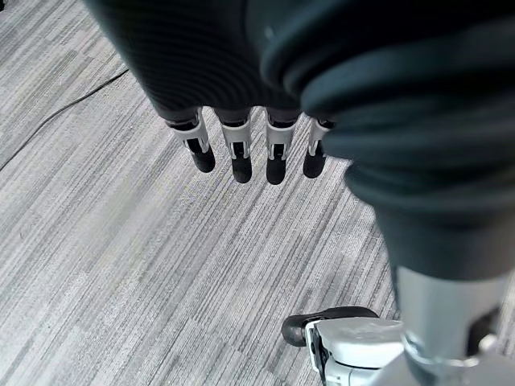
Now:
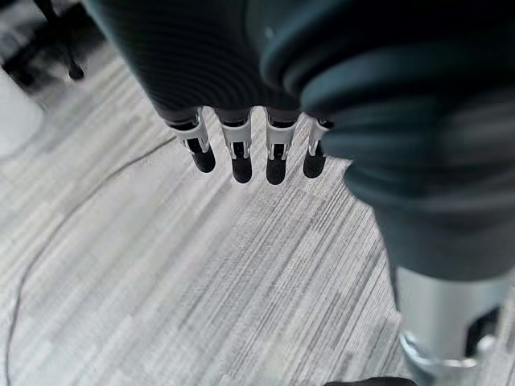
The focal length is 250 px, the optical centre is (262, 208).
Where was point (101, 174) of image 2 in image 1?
[34, 120]
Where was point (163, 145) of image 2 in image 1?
[106, 85]
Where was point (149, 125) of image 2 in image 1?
[87, 61]
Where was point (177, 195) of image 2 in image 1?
[127, 143]
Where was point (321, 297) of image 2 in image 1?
[284, 241]
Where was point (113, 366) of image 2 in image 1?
[70, 322]
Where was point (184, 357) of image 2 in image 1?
[147, 307]
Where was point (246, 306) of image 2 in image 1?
[210, 254]
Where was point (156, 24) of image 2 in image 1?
on the gripper
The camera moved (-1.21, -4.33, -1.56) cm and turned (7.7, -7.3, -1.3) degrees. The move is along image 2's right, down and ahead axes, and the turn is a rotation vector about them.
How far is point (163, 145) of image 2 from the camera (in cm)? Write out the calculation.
Match in image 1: (106, 85)
Lens distortion: small
With the camera's turn undone = (106, 85) rotated by (-7.7, 7.3, 1.3) degrees = (156, 128)
Parallax in y = 128 − 145 = -17 px
Pixels from centre = 128 − 208 = -80 px
Depth = (focal length × move down − pixels from centre × move ahead) ÷ parallax = (250 × (-4.33) − (-80) × (-1.56)) ÷ (-17) = (-1082.5 − 124.8) ÷ (-17) = -1207.3 ÷ (-17) = 71.0 cm
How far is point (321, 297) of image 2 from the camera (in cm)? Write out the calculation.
Match in image 1: (284, 241)
Lens distortion: small
With the camera's turn undone = (284, 241) rotated by (-7.7, 7.3, 1.3) degrees = (317, 278)
Parallax in y = 278 − 297 = -19 px
Pixels from centre = 278 − 208 = 70 px
Depth = (focal length × move down − pixels from centre × move ahead) ÷ parallax = (250 × (-4.33) − 70 × (-1.56)) ÷ (-19) = (-1082.5 − (-109.2)) ÷ (-19) = -973.3 ÷ (-19) = 51.2 cm
